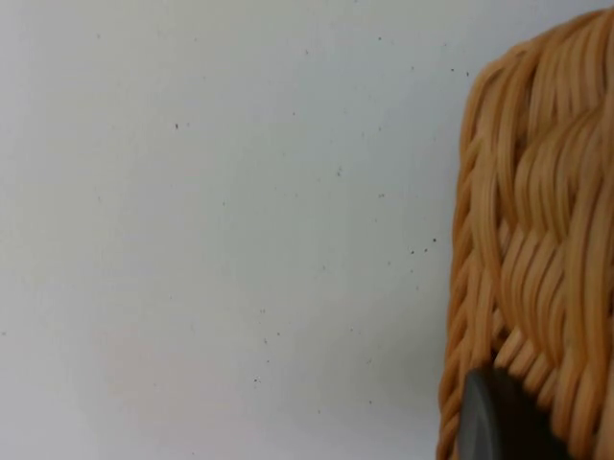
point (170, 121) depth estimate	6.6 in.
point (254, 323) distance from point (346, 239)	1.6 in.
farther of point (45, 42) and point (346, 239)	Point (346, 239).
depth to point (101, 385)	6.9 in.
